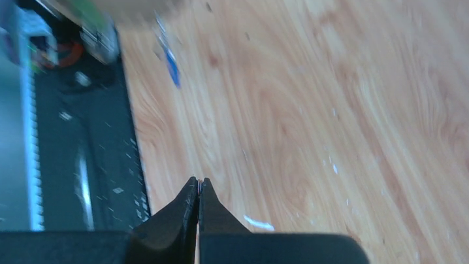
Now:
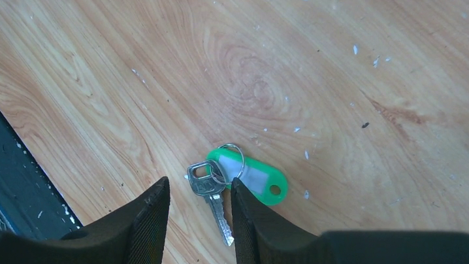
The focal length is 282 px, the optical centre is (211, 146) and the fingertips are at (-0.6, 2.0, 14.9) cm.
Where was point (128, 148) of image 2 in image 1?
[216, 185]
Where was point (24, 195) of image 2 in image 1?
[112, 171]
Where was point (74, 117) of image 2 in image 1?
[189, 150]
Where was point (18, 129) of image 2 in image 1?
[141, 133]
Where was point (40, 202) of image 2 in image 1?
[123, 182]
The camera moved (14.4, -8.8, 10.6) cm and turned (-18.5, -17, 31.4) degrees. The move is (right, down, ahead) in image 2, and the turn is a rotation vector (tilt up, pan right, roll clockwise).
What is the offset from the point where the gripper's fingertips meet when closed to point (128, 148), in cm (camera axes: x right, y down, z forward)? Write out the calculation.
Match in image 1: (216, 185)
Lens distortion: small
Corrected for the turn = (216, 185) rotated by (18.5, 17, -31.4) degrees = (295, 64)
Shift in x = 295 - 128 = 167 px
Pixels from centre = 295 - 211 = 84 px
Depth = (focal length × move right - pixels from centre × move ahead) / shift = (282 × 14.4 - 84 × 10.6) / 167 = (4060.8 - 890.4) / 167 = 3170.4 / 167 = 19.0 cm
Right of the camera = (x - centre x) × depth / focal length = (128 - 211) × 19.0 / 282 = -5.6 cm
Down from the camera = (y - centre y) × depth / focal length = (148 - 146) × 19.0 / 282 = 0.1 cm
Offset = (right, down, depth) - fingertips = (-5.6, 0.1, 19.0) - (-0.6, 2.0, 14.9) = (-5.0, -1.9, 4.1) cm
Between the fingers? no
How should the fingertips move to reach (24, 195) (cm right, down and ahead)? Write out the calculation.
Match in image 1: (112, 171)
Lens distortion: small
Corrected for the turn = (112, 171) rotated by (18.5, 17, -31.4) degrees = (198, 108)
Shift in x = 198 - 24 = 174 px
Pixels from centre = 198 - 211 = -13 px
Depth = (focal length × move right - pixels from centre × move ahead) / shift = (282 × 14.4 - (-13) × 10.6) / 174 = (4060.8 - (-137.8)) / 174 = 4198.6 / 174 = 24.1 cm
Right of the camera = (x - centre x) × depth / focal length = (24 - 211) × 24.1 / 282 = -16.0 cm
Down from the camera = (y - centre y) × depth / focal length = (195 - 146) × 24.1 / 282 = 4.2 cm
Offset = (right, down, depth) - fingertips = (-16.0, 4.2, 24.1) - (-0.6, 2.0, 14.9) = (-15.4, 2.2, 9.2) cm
Between the fingers? no
